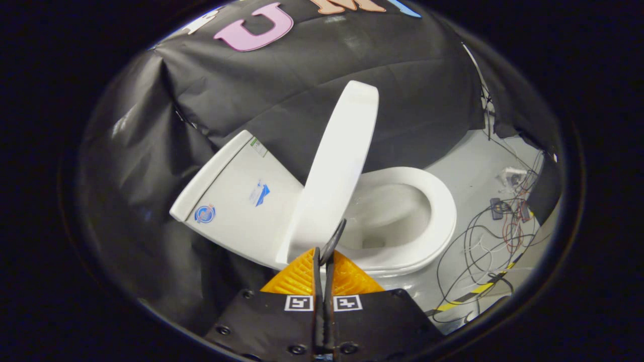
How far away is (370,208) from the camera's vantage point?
49.4 centimetres

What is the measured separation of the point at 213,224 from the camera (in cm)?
29.7

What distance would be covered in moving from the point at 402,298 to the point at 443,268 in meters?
0.621

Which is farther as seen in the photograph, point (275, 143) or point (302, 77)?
point (275, 143)

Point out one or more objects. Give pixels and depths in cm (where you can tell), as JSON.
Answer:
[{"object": "toilet lid", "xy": [337, 171]}, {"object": "seat", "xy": [442, 216], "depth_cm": 28.5}]

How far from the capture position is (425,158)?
2.603 feet

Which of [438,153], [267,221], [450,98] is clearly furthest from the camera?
[438,153]

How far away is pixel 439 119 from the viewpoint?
63.1 cm

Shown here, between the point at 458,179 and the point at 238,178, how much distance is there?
1.020m

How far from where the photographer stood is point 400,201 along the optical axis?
1.460 feet

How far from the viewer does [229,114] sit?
20.95 inches

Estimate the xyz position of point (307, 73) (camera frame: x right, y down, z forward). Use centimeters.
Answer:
(-7.3, -49.3, 47.2)

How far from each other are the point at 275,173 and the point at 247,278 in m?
0.469

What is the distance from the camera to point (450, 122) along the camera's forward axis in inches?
25.33

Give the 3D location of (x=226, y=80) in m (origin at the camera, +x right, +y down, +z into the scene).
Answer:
(-0.400, -0.489, 0.423)

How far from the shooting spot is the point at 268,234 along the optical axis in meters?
0.424

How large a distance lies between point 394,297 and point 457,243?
2.231ft

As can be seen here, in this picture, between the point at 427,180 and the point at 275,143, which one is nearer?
the point at 427,180
